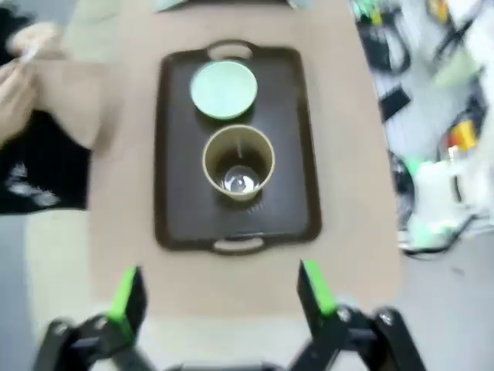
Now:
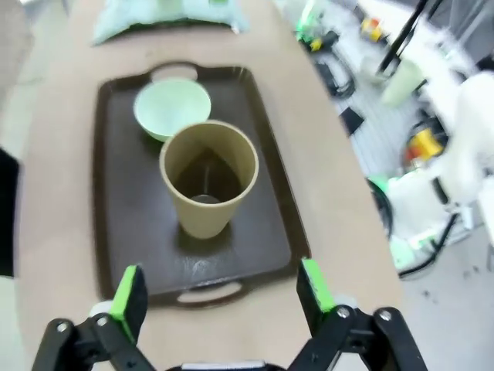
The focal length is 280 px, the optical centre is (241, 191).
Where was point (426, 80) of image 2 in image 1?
[482, 68]
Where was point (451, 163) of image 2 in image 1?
[472, 166]
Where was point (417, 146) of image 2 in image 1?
[457, 135]
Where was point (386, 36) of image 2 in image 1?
[451, 16]
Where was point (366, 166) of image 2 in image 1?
[403, 146]
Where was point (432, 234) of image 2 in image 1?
[449, 225]
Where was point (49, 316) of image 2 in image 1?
[113, 249]
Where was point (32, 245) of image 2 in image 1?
[103, 193]
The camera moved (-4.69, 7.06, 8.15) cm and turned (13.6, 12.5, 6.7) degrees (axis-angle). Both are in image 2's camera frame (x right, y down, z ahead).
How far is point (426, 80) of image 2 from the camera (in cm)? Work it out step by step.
In image 1: (482, 68)
Lens distortion: too large to triangulate
Estimated depth: about 80.7 cm
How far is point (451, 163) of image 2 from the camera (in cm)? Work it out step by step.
In image 1: (472, 166)
Lens distortion: too large to triangulate
Estimated depth: about 40.6 cm
